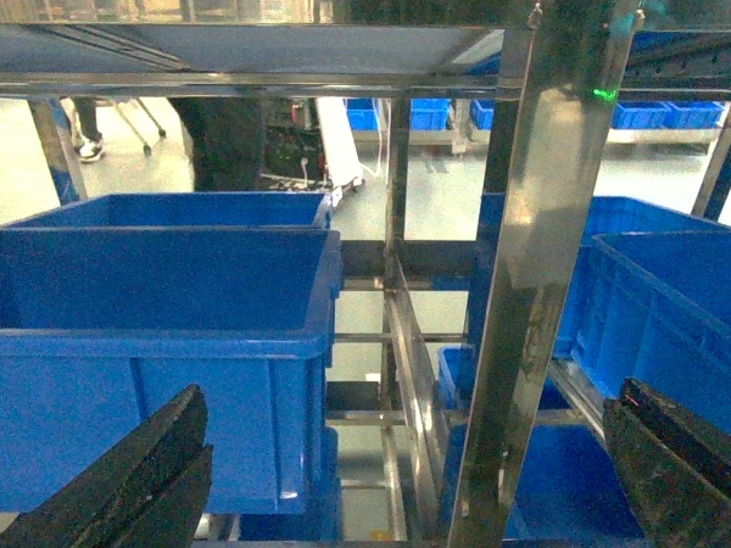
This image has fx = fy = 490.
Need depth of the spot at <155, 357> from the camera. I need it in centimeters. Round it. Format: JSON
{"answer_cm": 34}
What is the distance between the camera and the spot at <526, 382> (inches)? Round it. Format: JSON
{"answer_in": 10}
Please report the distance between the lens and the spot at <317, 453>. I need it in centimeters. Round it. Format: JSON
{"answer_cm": 42}
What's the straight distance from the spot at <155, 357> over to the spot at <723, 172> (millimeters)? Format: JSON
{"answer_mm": 1094}
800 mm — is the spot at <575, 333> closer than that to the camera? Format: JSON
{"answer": true}
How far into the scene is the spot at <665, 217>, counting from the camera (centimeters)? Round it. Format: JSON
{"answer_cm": 91}
